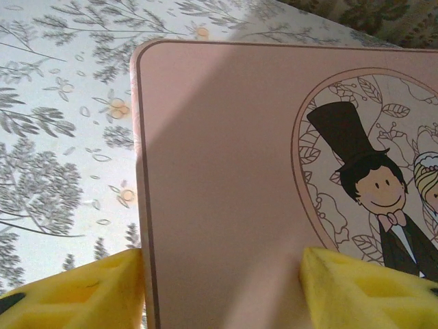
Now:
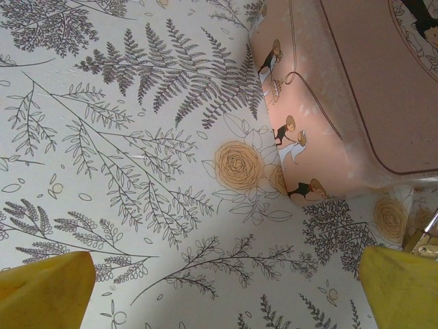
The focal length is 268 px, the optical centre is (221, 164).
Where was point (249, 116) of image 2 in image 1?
out of view
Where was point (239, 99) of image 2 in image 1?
out of view
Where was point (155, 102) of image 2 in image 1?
out of view
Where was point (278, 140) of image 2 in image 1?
out of view
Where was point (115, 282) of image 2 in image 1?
out of view
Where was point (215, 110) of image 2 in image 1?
out of view
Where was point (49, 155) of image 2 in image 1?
out of view
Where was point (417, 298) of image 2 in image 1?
on the gripper
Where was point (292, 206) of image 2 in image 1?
out of view
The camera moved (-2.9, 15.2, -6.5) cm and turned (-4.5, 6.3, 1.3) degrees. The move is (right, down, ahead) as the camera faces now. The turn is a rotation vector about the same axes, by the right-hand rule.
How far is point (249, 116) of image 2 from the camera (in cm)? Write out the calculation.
Same point in image 1: out of view, so can't triangulate
Depth by eye: about 22.2 cm
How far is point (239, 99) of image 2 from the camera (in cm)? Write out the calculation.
Same point in image 1: out of view, so can't triangulate
Depth by eye: about 22.4 cm
